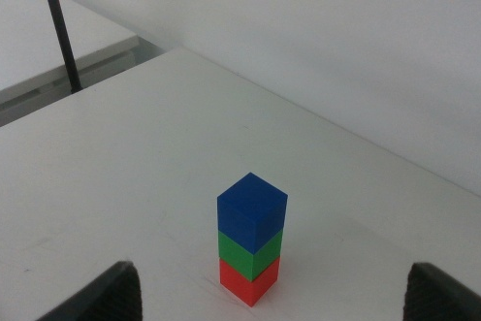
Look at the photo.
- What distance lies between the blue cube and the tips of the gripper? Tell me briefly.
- About 307mm.
